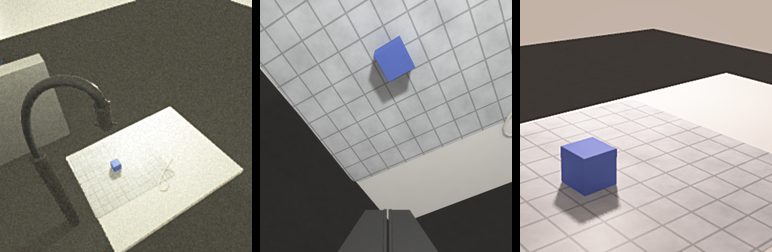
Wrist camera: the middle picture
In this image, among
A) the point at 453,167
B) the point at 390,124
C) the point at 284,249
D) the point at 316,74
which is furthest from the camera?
the point at 284,249

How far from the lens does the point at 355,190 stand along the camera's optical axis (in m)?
1.720

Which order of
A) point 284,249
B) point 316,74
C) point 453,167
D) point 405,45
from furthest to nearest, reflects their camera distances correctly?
point 284,249
point 453,167
point 316,74
point 405,45

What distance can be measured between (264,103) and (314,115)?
1158mm

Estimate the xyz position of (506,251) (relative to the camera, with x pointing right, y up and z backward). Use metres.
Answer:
(1.162, -1.205, -2.091)

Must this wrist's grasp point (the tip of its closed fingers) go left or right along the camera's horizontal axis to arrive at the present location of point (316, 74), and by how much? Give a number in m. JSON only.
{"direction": "left", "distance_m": 0.119}

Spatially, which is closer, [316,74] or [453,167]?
[316,74]

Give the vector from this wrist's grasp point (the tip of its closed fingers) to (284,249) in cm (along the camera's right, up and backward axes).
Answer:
(-97.8, -114.1, -198.9)

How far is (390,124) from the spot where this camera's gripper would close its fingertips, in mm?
320

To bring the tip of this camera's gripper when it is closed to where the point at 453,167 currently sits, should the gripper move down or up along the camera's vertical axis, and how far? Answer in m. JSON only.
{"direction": "down", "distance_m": 0.049}

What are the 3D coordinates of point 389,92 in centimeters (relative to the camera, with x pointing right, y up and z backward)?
(0.6, 5.8, -38.4)

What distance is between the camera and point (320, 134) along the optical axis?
0.425 m

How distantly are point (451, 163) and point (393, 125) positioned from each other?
15.4 centimetres

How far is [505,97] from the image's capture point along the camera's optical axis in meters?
0.387

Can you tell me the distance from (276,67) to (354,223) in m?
1.815

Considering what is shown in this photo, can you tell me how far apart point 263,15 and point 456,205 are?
6.057 ft

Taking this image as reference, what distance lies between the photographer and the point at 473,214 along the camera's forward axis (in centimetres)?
184.7

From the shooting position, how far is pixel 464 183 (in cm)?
48.5

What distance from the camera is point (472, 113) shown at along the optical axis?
1.319 feet

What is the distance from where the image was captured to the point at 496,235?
1.979 metres

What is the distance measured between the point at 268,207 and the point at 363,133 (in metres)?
1.806

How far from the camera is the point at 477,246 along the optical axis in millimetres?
2059

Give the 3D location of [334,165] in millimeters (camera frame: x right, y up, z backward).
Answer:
(-383, -290, -1601)

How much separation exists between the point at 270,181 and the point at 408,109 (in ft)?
5.417

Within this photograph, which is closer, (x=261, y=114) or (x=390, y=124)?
(x=390, y=124)

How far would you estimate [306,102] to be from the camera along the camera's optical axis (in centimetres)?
39.3

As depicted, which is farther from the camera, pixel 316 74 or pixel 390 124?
pixel 390 124
